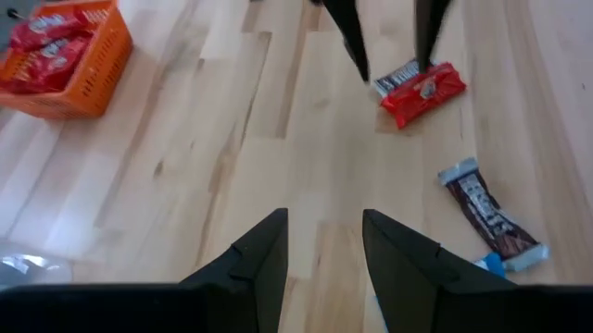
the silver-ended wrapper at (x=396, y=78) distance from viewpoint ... 12 in.
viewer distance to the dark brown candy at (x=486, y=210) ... 9 in.
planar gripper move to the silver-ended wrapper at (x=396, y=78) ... Right 3 in; up 2 in.
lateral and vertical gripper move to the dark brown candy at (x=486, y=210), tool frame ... Right 5 in; down 2 in.
